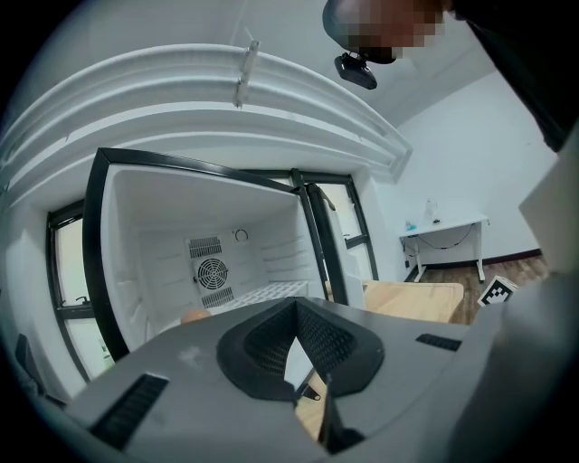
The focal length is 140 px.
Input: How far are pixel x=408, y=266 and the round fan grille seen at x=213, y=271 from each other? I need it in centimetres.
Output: 243.9 cm
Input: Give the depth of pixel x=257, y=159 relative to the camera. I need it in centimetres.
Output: 101.2 cm
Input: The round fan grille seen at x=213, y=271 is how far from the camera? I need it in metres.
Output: 0.316 m
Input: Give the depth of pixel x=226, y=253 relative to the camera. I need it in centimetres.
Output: 37.4 cm
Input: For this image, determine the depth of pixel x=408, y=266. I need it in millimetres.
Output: 1686 mm
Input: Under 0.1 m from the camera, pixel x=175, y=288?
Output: No
